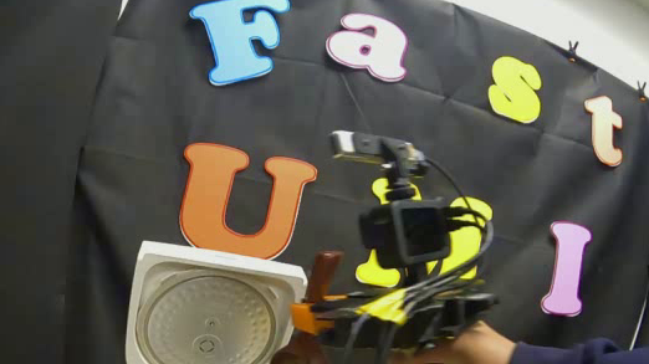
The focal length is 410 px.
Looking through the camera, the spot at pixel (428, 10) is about 102.7 centimeters away.
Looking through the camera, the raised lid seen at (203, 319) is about 45.5 centimeters away.
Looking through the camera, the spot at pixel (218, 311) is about 46.0 centimeters away.
